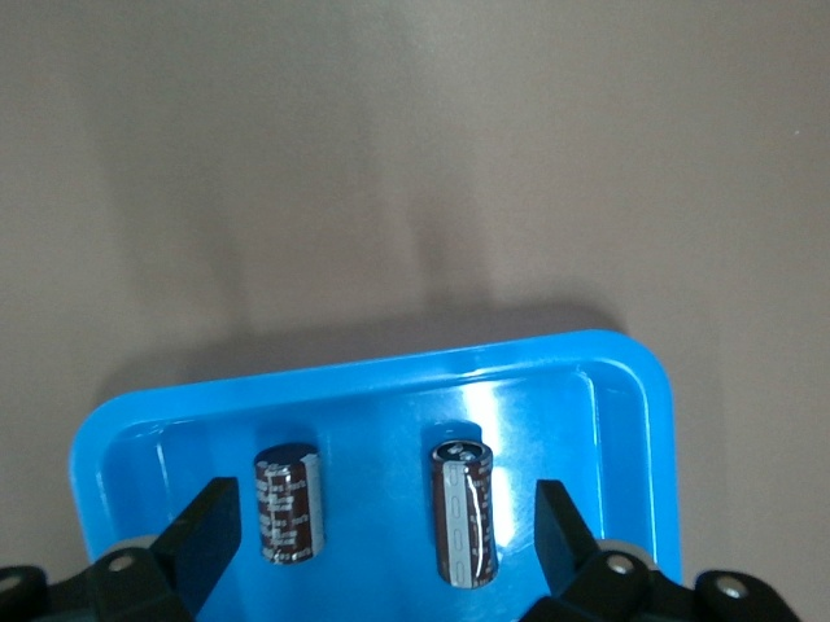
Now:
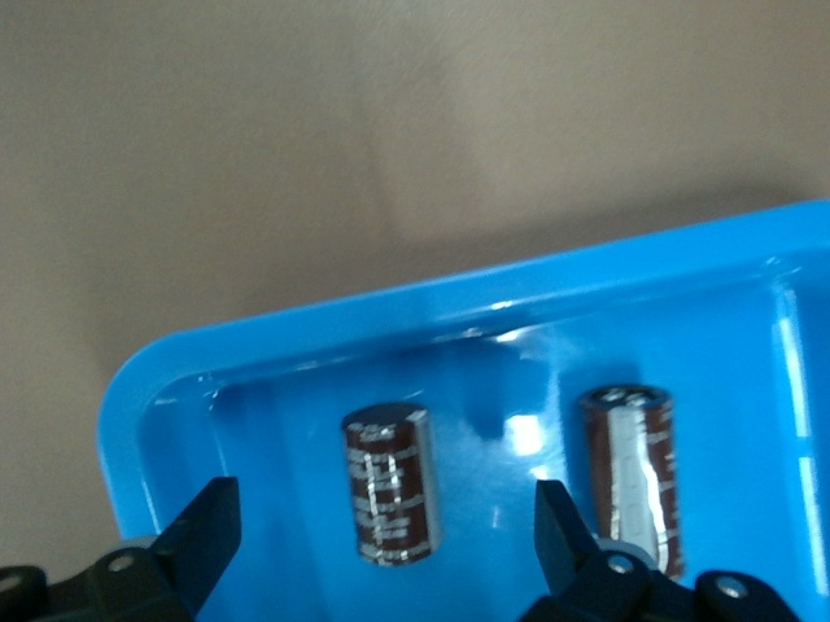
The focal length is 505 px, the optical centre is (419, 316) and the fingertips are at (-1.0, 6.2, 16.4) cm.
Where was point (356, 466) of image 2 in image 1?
[261, 493]
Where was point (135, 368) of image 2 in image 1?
[103, 416]
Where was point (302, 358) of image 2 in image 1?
[228, 412]
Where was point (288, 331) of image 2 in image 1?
[215, 397]
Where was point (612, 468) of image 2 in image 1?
[445, 503]
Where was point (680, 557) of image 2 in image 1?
[488, 567]
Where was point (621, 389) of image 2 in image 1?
[461, 445]
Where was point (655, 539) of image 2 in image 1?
[471, 554]
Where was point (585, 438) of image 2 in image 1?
[431, 480]
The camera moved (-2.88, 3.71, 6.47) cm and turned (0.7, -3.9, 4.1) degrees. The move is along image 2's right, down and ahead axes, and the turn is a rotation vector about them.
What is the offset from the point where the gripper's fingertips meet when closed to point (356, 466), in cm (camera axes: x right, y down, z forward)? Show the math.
Same point in image 1: (261, 493)
Lens distortion: small
Without the rotation = (261, 493) rotated by (-0.7, 3.9, -4.1) degrees = (310, 506)
Shift in x = 310 − 356 = -46 px
Pixels from centre = 310 − 419 = -109 px
Depth = (focal length × move right − pixels from centre × move ahead) ÷ shift = (505 × (-2.88) − (-109) × 6.47) ÷ (-46) = (-1454.4 − (-705.23)) ÷ (-46) = -749.17 ÷ (-46) = 16.3 cm
Right of the camera = (x − centre x) × depth ÷ focal length = (356 − 419) × 16.3 ÷ 505 = -2.0 cm
Down from the camera = (y − centre y) × depth ÷ focal length = (466 − 316) × 16.3 ÷ 505 = 4.8 cm
From the fingertips = (right, down, depth) − fingertips = (-2.0, 4.8, 16.3) − (-1.0, 6.2, 16.4) = (-1.0, -1.4, -0.1) cm
Between the fingers? maybe
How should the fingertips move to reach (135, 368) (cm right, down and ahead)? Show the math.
Same point in image 1: (103, 416)
Lens distortion: small
Without the rotation = (103, 416) rotated by (-0.7, 3.9, -4.1) degrees = (156, 439)
Shift in y = 439 − 368 = 71 px
Pixels from centre = 439 − 316 = 123 px
Depth = (focal length × move down − pixels from centre × move ahead) ÷ shift = (505 × 3.71 − 123 × 6.47) ÷ 71 = (1873.55 − 795.81) ÷ 71 = 1077.74 ÷ 71 = 15.2 cm
Right of the camera = (x − centre x) × depth ÷ focal length = (135 − 419) × 15.2 ÷ 505 = -8.5 cm
Down from the camera = (y − centre y) × depth ÷ focal length = (368 − 316) × 15.2 ÷ 505 = 1.6 cm
From the fingertips = (right, down, depth) − fingertips = (-8.5, 1.6, 15.2) − (-1.0, 6.2, 16.4) = (-7.5, -4.6, -1.2) cm
Between the fingers? no
